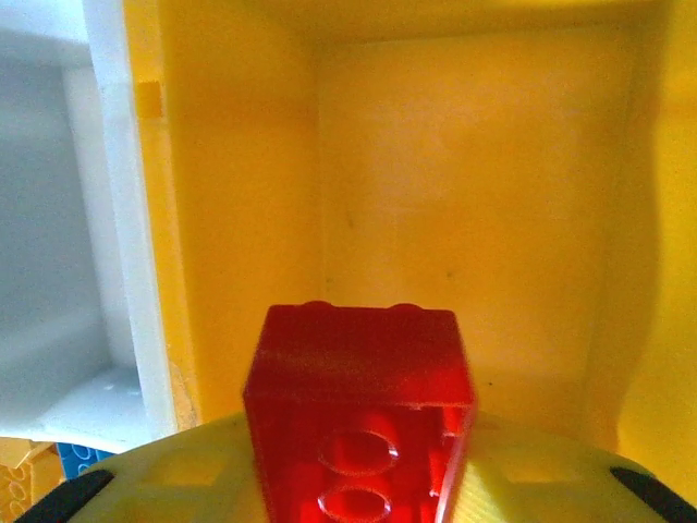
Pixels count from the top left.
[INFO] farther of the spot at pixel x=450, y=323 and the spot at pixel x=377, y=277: The spot at pixel x=377, y=277
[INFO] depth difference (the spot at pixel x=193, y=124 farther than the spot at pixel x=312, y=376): 0.032 m
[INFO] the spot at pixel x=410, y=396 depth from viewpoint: 0.061 m
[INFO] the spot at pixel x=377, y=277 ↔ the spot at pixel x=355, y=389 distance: 0.102 m
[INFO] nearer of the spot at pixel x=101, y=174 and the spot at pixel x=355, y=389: The spot at pixel x=355, y=389
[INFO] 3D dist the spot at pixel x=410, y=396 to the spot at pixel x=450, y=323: 0.017 m
